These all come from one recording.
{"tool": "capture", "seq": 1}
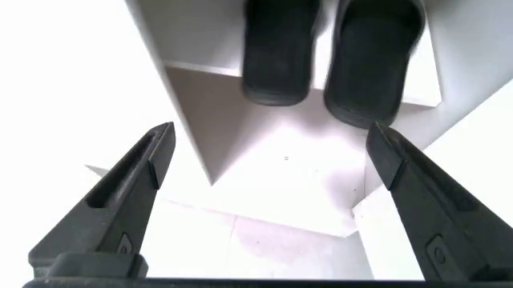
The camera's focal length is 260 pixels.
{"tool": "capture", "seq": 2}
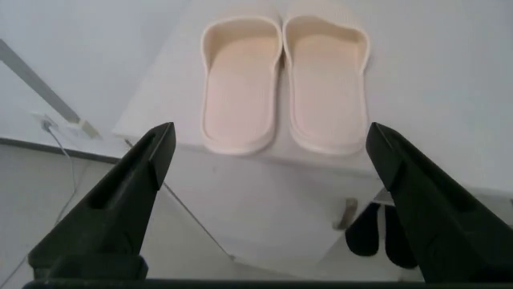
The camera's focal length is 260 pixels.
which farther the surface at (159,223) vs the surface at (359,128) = the surface at (159,223)
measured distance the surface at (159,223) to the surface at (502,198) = 91.7 centimetres
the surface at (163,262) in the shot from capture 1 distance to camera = 48.2 centimetres
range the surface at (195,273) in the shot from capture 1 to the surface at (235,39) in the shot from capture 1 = 41.2 centimetres
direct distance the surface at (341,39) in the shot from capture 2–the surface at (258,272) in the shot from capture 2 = 71.7 centimetres
